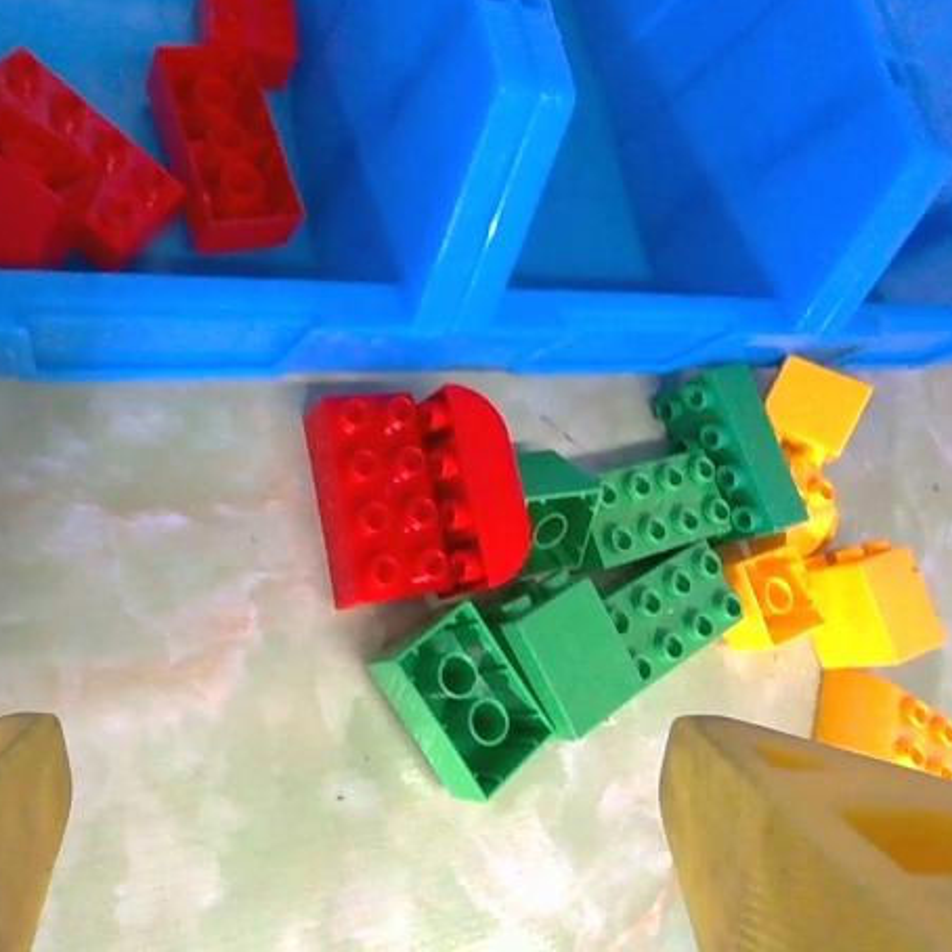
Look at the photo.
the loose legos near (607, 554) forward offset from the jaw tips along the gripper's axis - 15.6 centimeters
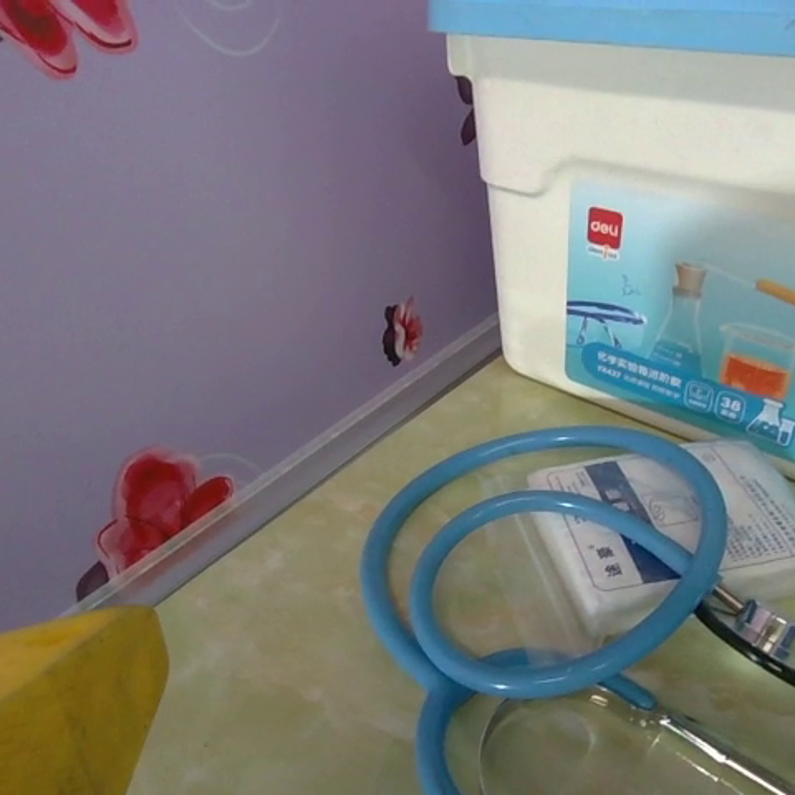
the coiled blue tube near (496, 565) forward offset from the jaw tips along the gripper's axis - 10.9 centimeters
